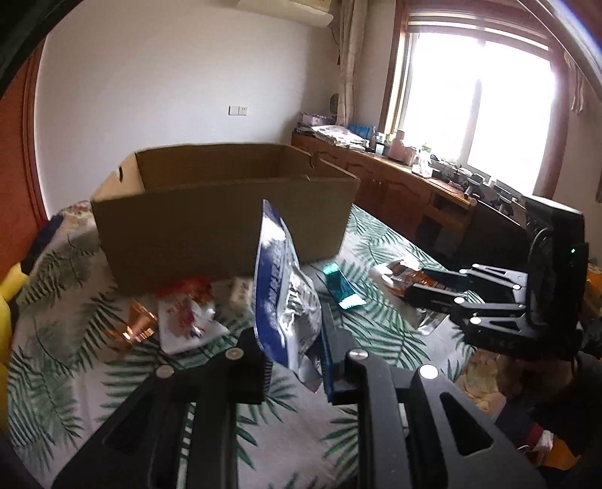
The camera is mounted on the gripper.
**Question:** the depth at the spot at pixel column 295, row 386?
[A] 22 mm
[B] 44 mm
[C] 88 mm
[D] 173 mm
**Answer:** [D] 173 mm

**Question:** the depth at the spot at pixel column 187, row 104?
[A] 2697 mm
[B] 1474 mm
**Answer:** [B] 1474 mm

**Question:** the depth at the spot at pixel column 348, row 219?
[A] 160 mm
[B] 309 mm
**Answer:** [B] 309 mm

